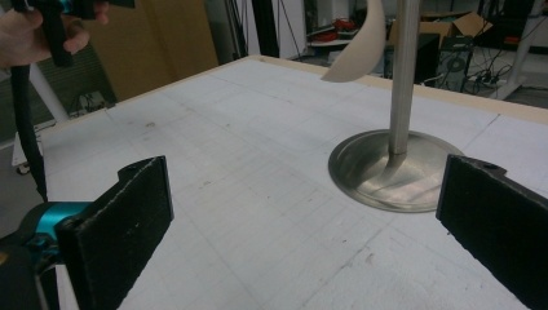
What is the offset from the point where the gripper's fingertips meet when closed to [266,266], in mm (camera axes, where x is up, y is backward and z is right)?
(-85, -116, -14)

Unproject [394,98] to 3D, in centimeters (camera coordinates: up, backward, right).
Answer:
(5.3, -26.8, 11.6)

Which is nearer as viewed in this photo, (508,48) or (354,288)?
(354,288)

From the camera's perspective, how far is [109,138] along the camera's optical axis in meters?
0.488

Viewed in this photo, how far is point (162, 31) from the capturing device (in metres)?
1.829

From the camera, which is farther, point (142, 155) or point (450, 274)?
point (142, 155)

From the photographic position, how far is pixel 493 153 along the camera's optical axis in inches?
11.87

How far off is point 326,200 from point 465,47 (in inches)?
66.12

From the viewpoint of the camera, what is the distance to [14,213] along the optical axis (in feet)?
4.844

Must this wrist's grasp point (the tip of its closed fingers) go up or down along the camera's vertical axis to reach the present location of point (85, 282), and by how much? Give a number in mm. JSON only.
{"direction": "down", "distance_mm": 18}

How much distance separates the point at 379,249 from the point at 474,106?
1.035ft

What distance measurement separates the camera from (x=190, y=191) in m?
0.327

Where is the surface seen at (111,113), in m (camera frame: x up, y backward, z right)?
(0.089, -0.601, -0.348)

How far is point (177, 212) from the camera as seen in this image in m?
0.300

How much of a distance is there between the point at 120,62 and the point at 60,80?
0.909m

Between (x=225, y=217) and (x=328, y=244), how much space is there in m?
0.106

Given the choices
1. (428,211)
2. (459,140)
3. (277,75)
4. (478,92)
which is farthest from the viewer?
(478,92)

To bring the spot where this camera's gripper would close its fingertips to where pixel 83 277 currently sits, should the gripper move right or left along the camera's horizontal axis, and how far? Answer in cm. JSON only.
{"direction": "left", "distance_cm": 4.5}

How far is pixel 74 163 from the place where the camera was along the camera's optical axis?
432 millimetres

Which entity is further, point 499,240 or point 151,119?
point 151,119

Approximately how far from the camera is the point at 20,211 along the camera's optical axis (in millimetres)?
1484

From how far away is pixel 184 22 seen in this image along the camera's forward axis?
1.877 m

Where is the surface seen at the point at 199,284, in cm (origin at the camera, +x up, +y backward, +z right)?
(-10.4, -22.4, -5.9)

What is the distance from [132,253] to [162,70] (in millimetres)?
2083

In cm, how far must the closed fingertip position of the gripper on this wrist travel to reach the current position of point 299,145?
26.5

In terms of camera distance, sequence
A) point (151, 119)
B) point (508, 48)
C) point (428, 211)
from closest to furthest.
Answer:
point (428, 211), point (151, 119), point (508, 48)

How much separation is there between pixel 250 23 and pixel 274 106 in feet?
4.199
